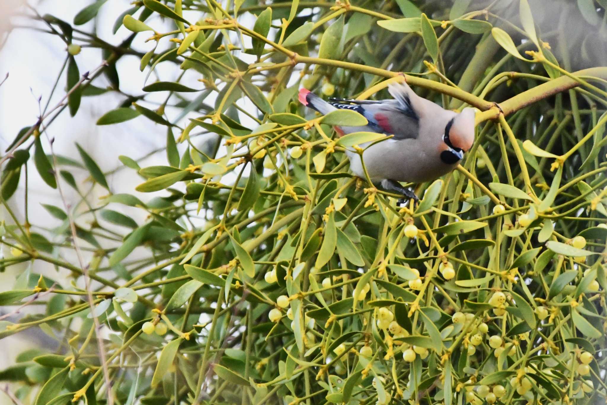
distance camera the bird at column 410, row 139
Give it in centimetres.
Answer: It's 75.1 centimetres away.
